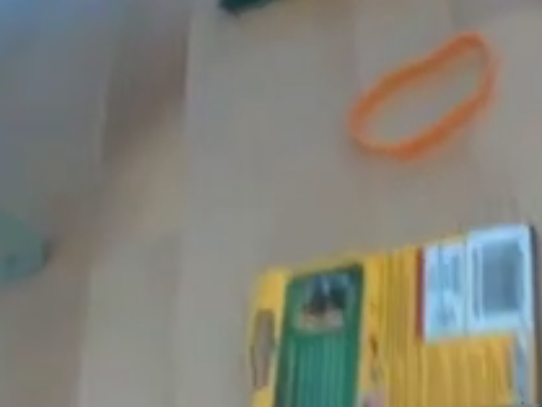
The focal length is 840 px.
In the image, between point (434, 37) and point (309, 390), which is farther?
point (434, 37)

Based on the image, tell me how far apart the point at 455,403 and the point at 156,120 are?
0.24 m

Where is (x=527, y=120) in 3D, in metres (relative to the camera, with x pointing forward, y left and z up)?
(0.332, -0.103, 0.035)

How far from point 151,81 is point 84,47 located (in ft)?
0.21

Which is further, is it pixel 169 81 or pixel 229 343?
pixel 169 81

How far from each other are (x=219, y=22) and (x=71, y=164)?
0.10 m

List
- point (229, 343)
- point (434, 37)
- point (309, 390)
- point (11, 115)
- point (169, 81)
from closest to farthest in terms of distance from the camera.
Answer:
point (309, 390) < point (229, 343) < point (434, 37) < point (169, 81) < point (11, 115)

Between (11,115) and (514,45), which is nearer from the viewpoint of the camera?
(514,45)

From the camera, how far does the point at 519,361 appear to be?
10.49 inches

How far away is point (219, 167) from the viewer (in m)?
0.41

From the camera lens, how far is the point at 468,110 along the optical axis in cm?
34.9

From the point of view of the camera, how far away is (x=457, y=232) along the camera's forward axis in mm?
321

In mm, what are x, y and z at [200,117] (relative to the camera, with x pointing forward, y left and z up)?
(433, 31, 40)

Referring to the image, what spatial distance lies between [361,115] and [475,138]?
5.9 cm

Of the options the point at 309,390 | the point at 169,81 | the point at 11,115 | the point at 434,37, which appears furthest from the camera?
the point at 11,115

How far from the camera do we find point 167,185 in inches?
16.49

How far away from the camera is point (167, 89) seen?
45.7 cm

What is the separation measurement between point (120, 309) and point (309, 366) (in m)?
0.11

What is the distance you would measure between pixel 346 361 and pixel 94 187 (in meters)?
0.19

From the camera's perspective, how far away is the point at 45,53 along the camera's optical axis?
53.0 centimetres

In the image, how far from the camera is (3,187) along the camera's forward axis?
0.48m

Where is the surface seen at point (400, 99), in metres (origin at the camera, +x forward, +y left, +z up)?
(0.372, -0.057, 0.046)

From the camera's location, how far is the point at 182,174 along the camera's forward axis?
0.42 m
